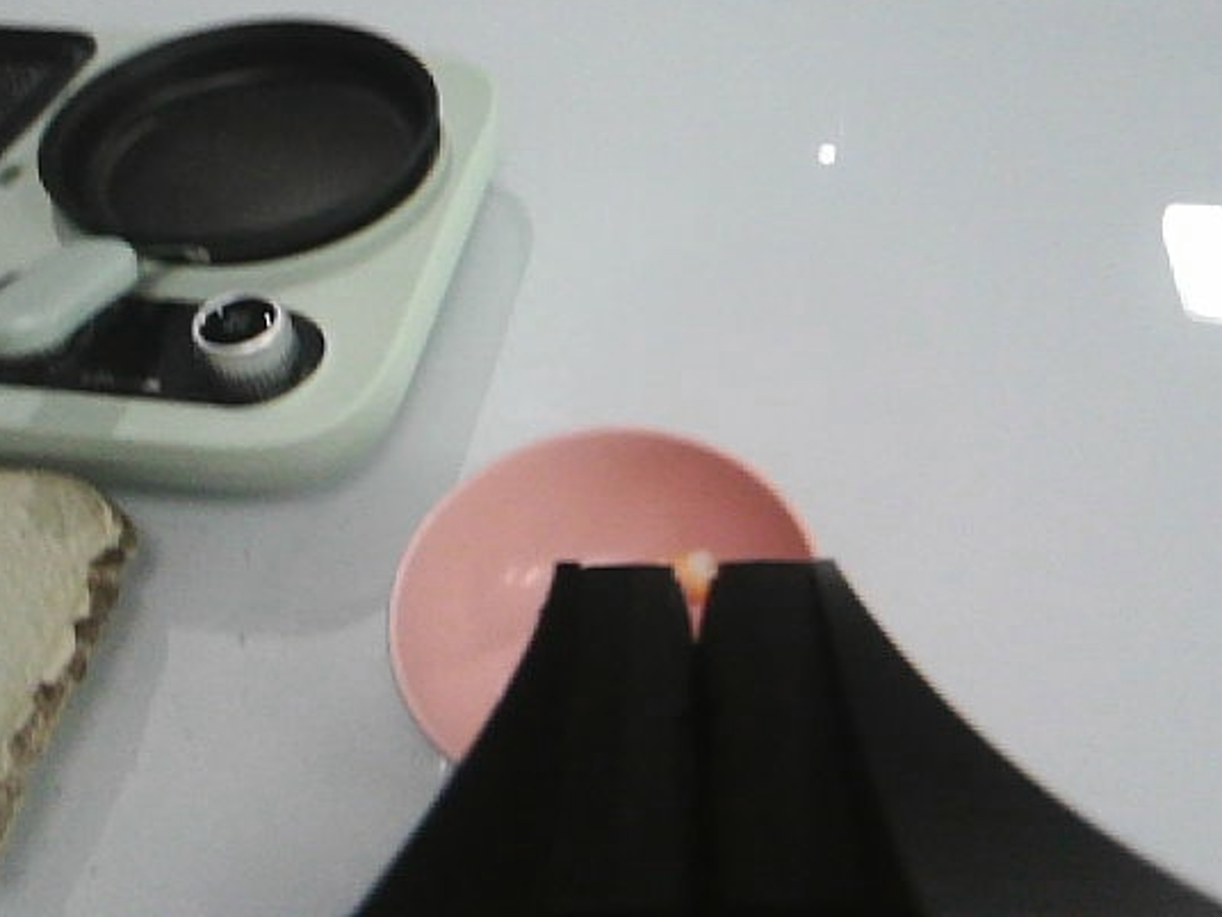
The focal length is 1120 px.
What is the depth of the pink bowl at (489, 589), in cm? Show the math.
True size ≈ 12.7 cm
Edge pixels: (393, 656), (736, 460)
Size in pixels = √((736 - 393)² + (656 - 460)²) = 395 px
Distance = focal length × true size / size in pixels = 1120 × 12.7 / 395 = 36.0 cm
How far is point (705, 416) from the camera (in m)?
0.474
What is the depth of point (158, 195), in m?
0.480
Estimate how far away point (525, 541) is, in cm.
39.3
